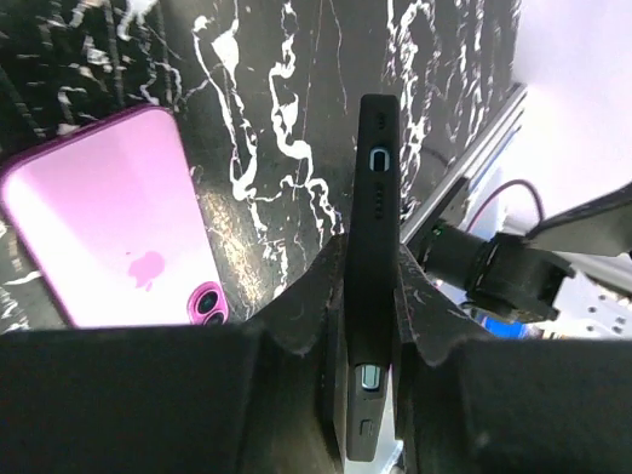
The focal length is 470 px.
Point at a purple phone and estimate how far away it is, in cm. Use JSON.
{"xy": [113, 209], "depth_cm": 19.6}
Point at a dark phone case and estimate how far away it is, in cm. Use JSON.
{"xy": [378, 198], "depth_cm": 11.8}
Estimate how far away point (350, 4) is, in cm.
29.3
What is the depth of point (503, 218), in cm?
85.5
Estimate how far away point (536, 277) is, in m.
0.461
